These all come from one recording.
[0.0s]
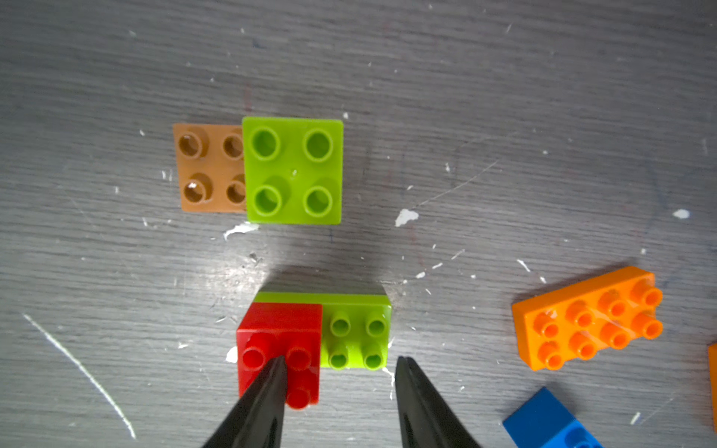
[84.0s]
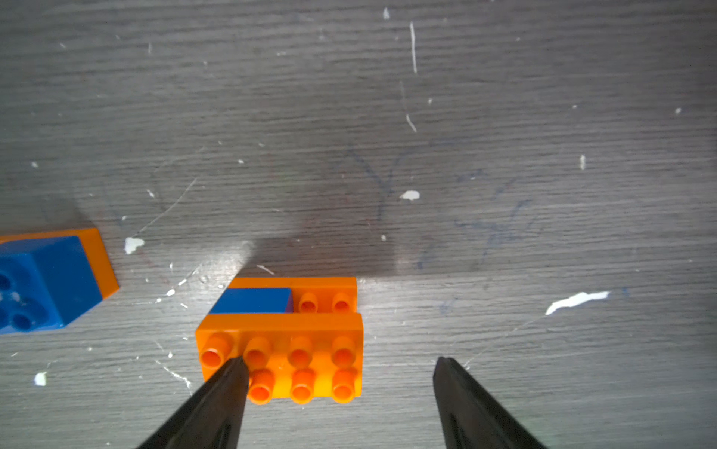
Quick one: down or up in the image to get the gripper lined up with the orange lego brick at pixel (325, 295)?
Up

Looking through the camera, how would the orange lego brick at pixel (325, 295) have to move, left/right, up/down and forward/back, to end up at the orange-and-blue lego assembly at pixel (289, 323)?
0.011 m to the left, then 0.004 m down, then 0.021 m back

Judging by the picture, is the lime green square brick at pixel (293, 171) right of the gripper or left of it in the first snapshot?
Left

